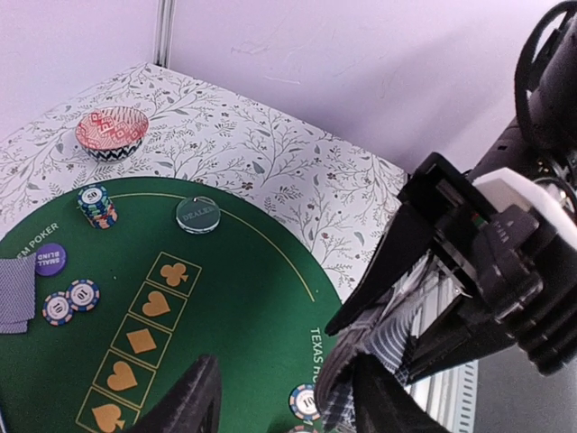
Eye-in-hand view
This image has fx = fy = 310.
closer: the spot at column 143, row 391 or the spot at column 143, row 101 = spot at column 143, row 391
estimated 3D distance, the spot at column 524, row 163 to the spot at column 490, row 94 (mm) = 546
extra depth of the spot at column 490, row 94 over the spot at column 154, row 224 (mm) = 136
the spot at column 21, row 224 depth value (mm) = 308
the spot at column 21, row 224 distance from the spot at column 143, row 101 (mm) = 358
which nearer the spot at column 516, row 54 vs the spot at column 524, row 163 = spot at column 524, row 163
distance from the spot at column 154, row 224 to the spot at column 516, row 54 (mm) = 714
